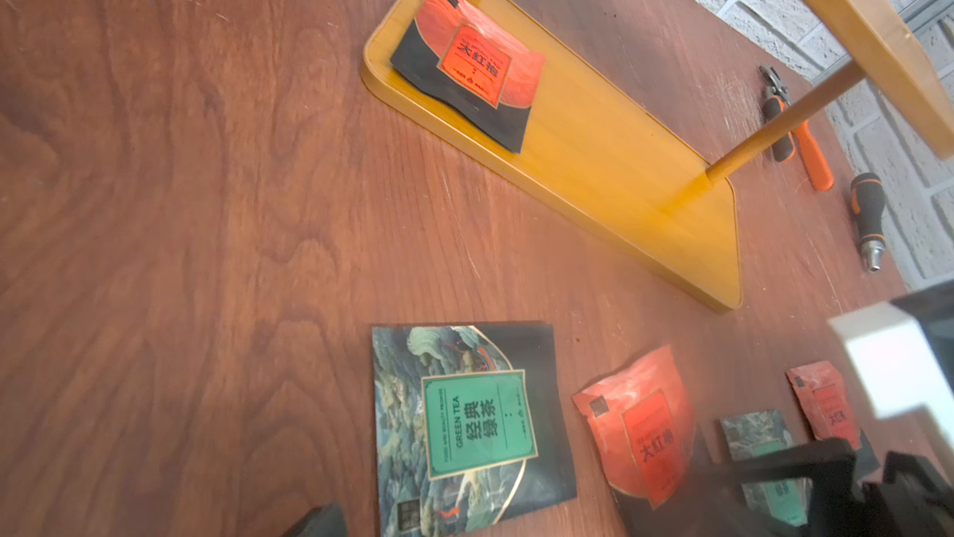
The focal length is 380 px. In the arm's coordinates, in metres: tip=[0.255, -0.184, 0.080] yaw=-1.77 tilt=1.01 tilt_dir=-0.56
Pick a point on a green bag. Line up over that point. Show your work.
Green bag: pixel (478, 438)
Spot straight below the gripper: (438, 507)
Gap right in the image ≈ 0.014 m
Gap up in the image ≈ 0.024 m
Image right, in the arm's axes = (cos(yaw), sin(yaw)) = (cos(-1.77), sin(-1.77)) = (-0.198, -0.980)
Image up, in the arm's axes = (-sin(yaw), cos(yaw)) = (0.980, -0.198)
Move = gap right · image right + gap up · image up = 0.014 · (-0.198, -0.980) + 0.024 · (0.980, -0.198) = (0.021, -0.018) m
Goal = tip + move = (0.255, -0.184) + (0.021, -0.018) = (0.276, -0.202) m
Length of the move = √(0.021² + (-0.018)²) = 0.028 m
Lined up before moving (within 0.02 m)? 0.028 ≥ 0.02, so no
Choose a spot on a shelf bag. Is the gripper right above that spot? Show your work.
Shelf bag: pixel (468, 64)
Spot straight below the gripper: (438, 507)
Gap right in the image ≈ -0.010 m, ignoring height (the point only appears right of the landing spot because of the viewpoint)
Gap up in the image ≈ 0.215 m
Image right, in the arm's axes = (cos(yaw), sin(yaw)) = (cos(-1.77), sin(-1.77)) = (-0.198, -0.980)
Image up, in the arm's axes = (-sin(yaw), cos(yaw)) = (0.980, -0.198)
Move = gap right · image right + gap up · image up = -0.010 · (-0.198, -0.980) + 0.215 · (0.980, -0.198) = (0.213, -0.033) m
Goal = tip + move = (0.255, -0.184) + (0.213, -0.033) = (0.468, -0.217) m
Length of the move = √(0.213² + (-0.033)²) = 0.216 m
Lined up (within 0.02 m)? 0.216 ≥ 0.02, so no
